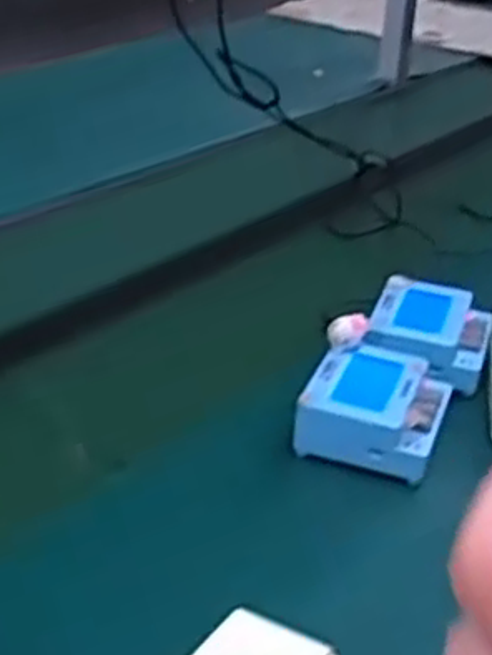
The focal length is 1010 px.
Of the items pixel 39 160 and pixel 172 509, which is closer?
pixel 172 509

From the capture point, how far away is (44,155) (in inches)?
47.48

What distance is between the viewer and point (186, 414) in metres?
0.762

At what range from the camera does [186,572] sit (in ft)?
2.429

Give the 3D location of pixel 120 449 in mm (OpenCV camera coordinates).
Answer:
(-92, 91, 763)

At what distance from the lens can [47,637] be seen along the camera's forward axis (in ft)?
2.391

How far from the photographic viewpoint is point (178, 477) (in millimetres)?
757

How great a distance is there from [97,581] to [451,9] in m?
1.853

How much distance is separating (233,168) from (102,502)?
465mm

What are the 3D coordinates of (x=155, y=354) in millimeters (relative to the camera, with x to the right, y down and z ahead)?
(-68, 21, 773)

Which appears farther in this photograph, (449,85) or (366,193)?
(449,85)

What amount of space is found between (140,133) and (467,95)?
808 millimetres

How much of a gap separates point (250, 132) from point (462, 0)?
4.402 ft

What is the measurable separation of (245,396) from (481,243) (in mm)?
427

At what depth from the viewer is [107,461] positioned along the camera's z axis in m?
0.762

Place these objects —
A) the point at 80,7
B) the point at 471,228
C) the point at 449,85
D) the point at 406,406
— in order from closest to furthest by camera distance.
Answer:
the point at 406,406 < the point at 471,228 < the point at 449,85 < the point at 80,7

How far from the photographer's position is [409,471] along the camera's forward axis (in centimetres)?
71.0

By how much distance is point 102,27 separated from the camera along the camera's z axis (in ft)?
7.422

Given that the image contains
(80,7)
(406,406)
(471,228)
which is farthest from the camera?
(80,7)

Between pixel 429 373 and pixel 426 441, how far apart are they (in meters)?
0.084

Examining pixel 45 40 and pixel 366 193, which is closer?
pixel 366 193

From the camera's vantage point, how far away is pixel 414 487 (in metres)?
0.715

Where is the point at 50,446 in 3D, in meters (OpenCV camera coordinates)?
(-0.143, 0.088, 0.763)
